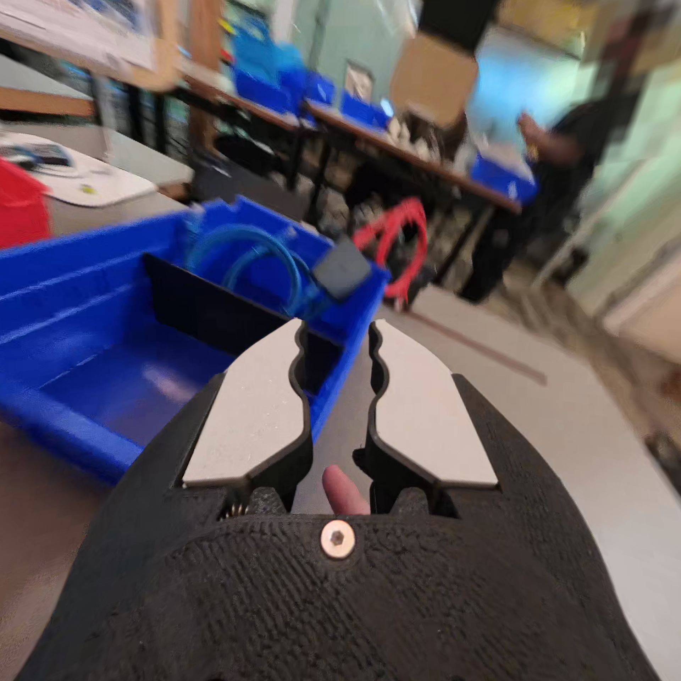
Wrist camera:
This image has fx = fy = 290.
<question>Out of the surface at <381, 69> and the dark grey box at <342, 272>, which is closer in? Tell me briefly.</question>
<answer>The dark grey box at <342, 272> is nearer the lens.</answer>
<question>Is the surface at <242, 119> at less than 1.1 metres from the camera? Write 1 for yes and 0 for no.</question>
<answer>0</answer>
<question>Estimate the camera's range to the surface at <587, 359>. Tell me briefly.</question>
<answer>It's 2.635 metres away.</answer>
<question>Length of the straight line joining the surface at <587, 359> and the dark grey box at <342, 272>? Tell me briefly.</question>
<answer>Close to 3.297 metres.</answer>
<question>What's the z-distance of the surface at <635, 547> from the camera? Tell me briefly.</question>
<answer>Looks like 0.305 metres.</answer>
